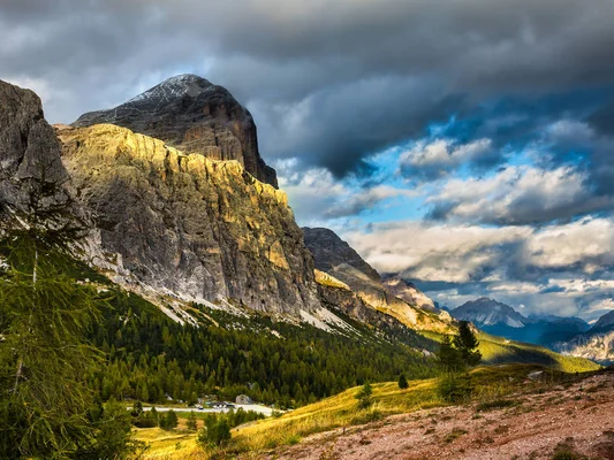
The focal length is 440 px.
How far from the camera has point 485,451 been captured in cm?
1816

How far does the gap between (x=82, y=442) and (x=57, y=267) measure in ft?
19.3

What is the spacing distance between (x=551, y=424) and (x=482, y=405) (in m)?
9.18

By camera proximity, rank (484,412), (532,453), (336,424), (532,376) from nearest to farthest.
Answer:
(532,453)
(484,412)
(336,424)
(532,376)

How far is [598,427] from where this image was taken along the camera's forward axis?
17.9 metres

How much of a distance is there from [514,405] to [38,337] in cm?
2669

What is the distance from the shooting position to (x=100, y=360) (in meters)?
14.8

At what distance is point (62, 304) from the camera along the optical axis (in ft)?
47.0

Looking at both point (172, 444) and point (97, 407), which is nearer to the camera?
point (97, 407)

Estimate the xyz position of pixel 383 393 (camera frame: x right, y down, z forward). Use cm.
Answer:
(1172, 2541, 6820)

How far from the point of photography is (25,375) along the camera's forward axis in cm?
1344

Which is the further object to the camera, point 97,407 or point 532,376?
point 532,376

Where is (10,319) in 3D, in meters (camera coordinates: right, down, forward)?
(-9.44, 2.84, 13.72)

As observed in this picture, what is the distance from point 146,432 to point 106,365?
6885 cm

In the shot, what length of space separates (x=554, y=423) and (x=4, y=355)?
73.7 ft

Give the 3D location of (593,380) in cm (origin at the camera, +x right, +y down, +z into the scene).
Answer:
(2011, 1055, 3129)

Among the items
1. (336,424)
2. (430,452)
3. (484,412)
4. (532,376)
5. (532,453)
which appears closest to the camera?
(532,453)

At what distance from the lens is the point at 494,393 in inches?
1474

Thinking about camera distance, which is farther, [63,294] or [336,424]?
[336,424]

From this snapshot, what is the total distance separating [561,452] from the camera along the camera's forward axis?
51.5ft

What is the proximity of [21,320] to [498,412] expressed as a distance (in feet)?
83.0

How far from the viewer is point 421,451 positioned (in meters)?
20.4

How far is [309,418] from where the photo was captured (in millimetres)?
47650
